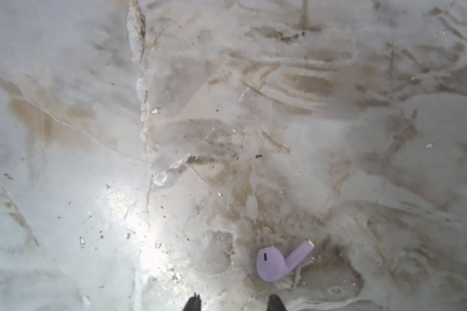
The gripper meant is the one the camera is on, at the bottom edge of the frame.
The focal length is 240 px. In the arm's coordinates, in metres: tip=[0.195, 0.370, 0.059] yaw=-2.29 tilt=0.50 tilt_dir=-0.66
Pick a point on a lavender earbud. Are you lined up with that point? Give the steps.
Lavender earbud: pixel (274, 266)
Spot straight below the gripper: (234, 270)
Error right in the image ≈ 0.022 m
Error up in the image ≈ 0.002 m
Image right, in the arm's axes = (cos(yaw), sin(yaw)) = (cos(-2.29), sin(-2.29)) = (-0.659, -0.752)
Image up, in the arm's axes = (-sin(yaw), cos(yaw)) = (0.752, -0.659)
Move = error right × image right + error up × image up = 0.022 × (-0.659, -0.752) + 0.002 × (0.752, -0.659) = (-0.013, -0.018) m
New position = tip + move = (0.195, 0.370) + (-0.013, -0.018) = (0.182, 0.352) m
Length of the move = √((-0.013)² + (-0.018)²) = 0.022 m
Lined up (within 0.02 m)? 0.022 ≥ 0.02, so no
